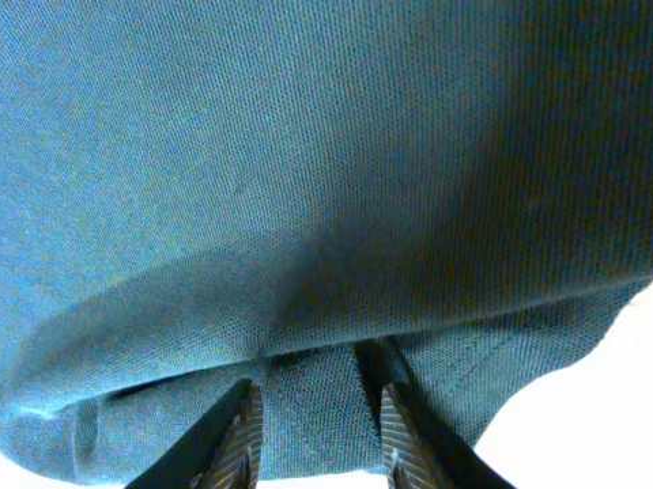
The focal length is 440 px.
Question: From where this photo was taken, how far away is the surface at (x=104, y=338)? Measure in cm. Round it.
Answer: 13 cm.

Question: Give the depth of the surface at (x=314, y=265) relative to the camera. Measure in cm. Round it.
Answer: 10 cm.

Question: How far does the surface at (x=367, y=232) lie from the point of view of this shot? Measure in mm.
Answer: 99 mm.

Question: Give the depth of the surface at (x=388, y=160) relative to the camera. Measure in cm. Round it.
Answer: 9 cm.

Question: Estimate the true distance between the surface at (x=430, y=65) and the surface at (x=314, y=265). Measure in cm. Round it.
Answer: 5 cm.

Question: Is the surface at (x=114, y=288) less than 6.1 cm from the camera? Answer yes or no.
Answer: No.

